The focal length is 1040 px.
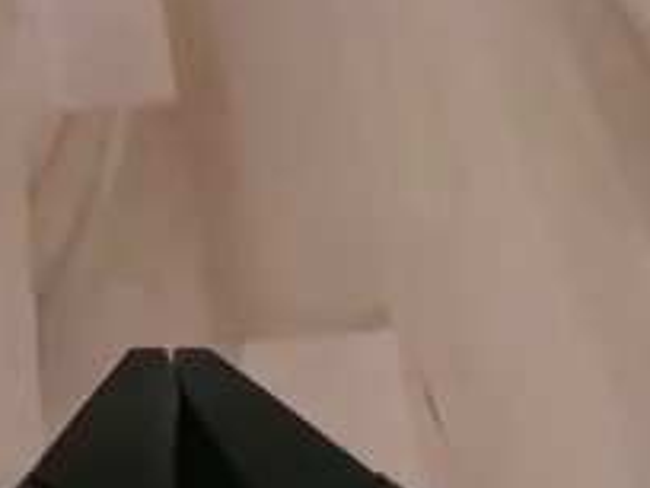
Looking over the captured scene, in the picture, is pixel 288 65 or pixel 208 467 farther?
pixel 288 65

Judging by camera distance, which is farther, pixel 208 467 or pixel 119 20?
pixel 119 20

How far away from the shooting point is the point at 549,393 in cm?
28.0

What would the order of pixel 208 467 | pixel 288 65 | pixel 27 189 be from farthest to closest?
pixel 288 65 > pixel 27 189 > pixel 208 467

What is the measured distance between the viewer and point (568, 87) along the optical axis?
0.324m

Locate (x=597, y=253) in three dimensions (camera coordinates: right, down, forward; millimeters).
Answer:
(70, 2, 300)

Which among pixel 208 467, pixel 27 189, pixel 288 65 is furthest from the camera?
pixel 288 65

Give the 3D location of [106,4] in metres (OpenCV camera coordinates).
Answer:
(-0.069, -0.075, 0.319)

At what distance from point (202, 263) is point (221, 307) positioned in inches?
0.55

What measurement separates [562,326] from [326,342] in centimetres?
6.1

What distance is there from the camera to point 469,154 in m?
0.309

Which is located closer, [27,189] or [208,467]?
[208,467]

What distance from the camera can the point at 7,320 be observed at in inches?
10.55

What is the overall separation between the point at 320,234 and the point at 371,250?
1.4cm

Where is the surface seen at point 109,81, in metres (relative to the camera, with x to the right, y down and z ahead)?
(-0.065, -0.049, 0.306)

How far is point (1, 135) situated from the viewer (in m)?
0.293

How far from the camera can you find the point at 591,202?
0.307 meters

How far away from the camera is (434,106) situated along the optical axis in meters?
0.315

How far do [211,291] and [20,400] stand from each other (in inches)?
2.30

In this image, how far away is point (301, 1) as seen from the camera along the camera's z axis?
32.8 centimetres

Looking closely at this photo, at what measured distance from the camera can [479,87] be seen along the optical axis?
0.321 m

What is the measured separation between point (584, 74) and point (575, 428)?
0.356 ft

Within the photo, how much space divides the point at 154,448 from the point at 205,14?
25.7 cm
